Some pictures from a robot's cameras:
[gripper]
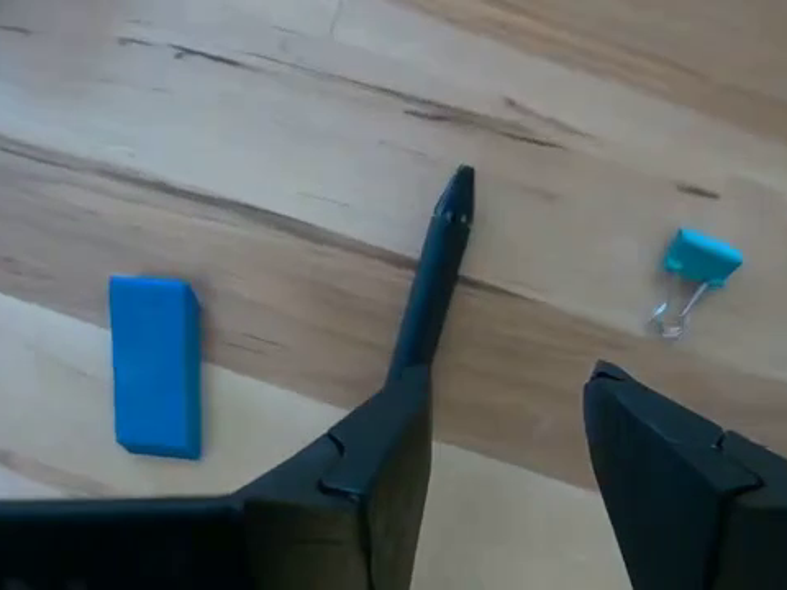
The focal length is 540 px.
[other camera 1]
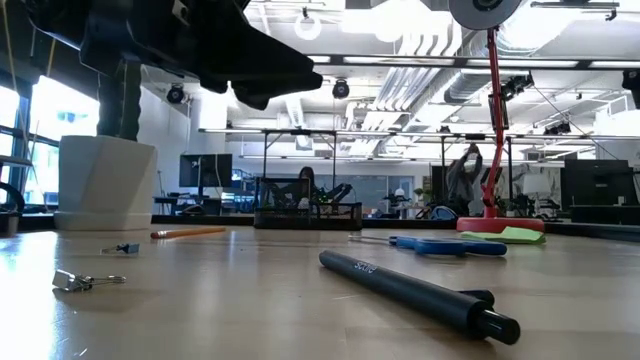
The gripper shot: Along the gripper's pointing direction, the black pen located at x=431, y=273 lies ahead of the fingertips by 23 mm.
